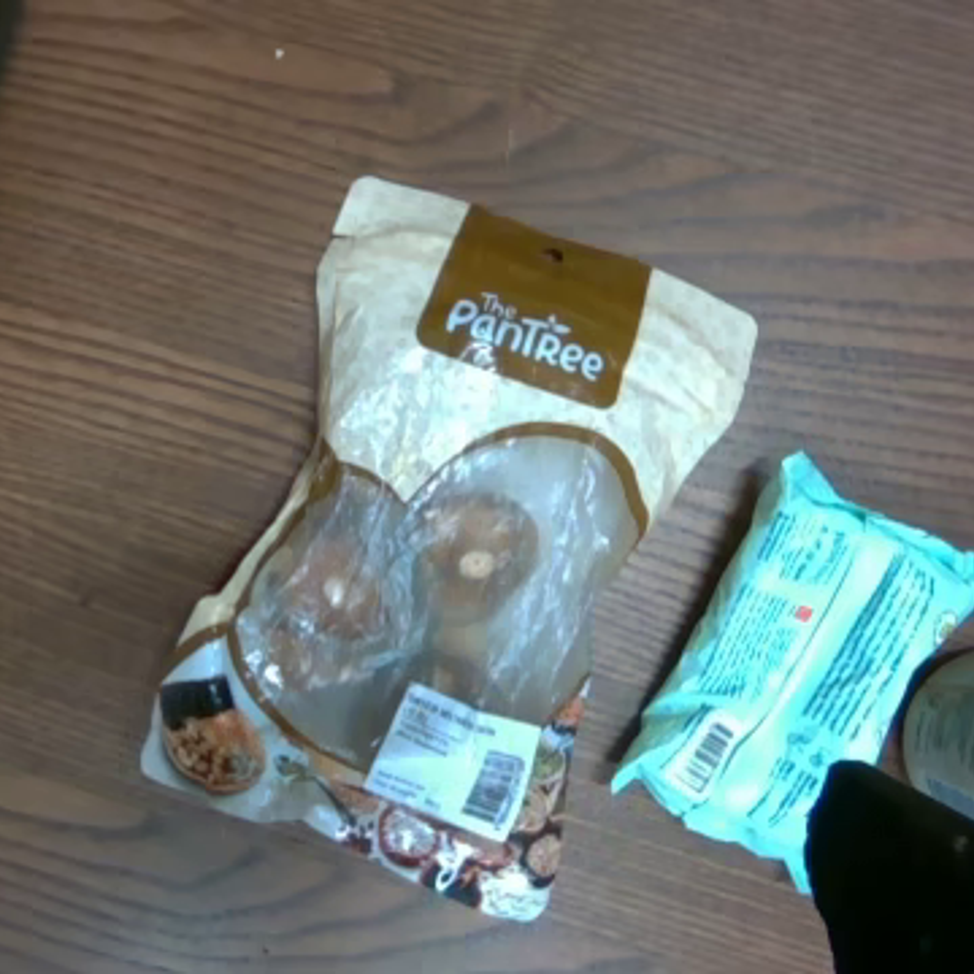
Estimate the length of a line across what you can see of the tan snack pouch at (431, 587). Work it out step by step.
Real size ≈ 21.8 cm
Edge pixels: (335, 839), (565, 241)
Apparent size = √((565 - 335)² + (839 - 241)²) = 641 px
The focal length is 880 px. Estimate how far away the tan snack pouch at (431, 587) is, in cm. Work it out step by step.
Distance from the camera = focal length · real size / apparent size = 880 · 21.8 / 641 = 29.9 cm
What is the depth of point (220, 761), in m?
0.285
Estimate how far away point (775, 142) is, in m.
0.321
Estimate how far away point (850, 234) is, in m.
0.319
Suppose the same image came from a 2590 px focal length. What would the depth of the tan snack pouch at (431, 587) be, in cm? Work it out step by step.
Distance from the camera = focal length · real size / apparent size = 2590 · 21.8 / 641 = 88.1 cm
